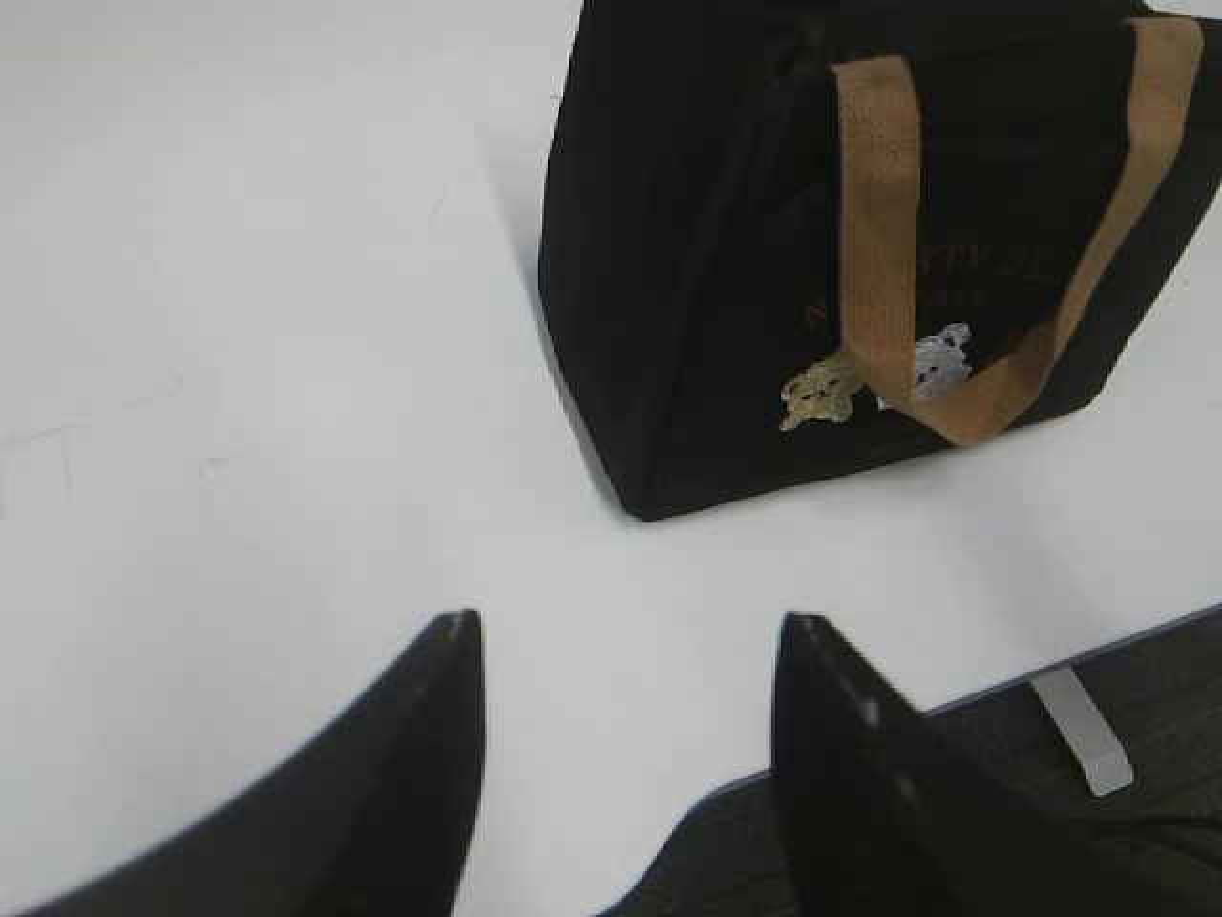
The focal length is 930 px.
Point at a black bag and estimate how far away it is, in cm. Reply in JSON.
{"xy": [726, 287], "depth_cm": 32.0}
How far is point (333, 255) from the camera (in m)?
0.493
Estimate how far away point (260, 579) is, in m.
0.382
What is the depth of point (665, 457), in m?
0.373
